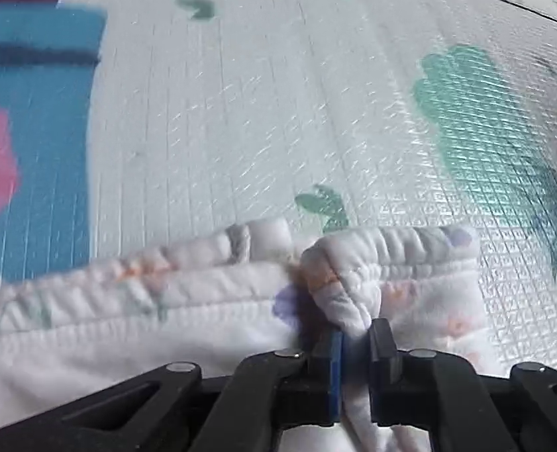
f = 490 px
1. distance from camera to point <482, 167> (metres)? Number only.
0.243
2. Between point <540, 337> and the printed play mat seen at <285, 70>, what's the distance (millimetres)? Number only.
177
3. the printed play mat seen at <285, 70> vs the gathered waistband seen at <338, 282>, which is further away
printed play mat
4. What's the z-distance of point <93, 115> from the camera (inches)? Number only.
7.5
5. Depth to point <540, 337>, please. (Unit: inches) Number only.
7.6
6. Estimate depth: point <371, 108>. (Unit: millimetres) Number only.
241
